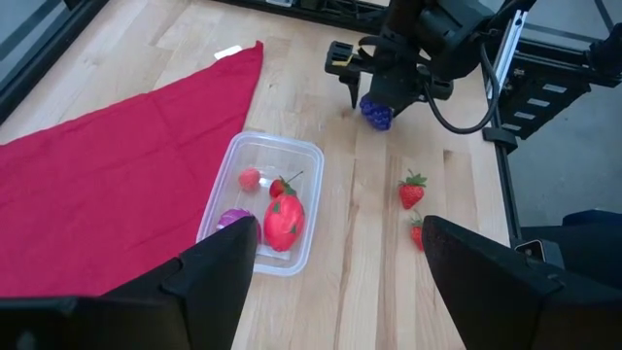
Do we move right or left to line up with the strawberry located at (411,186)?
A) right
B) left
A
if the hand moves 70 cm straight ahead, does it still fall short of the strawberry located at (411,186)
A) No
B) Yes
A
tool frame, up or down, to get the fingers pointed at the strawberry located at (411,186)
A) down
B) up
A
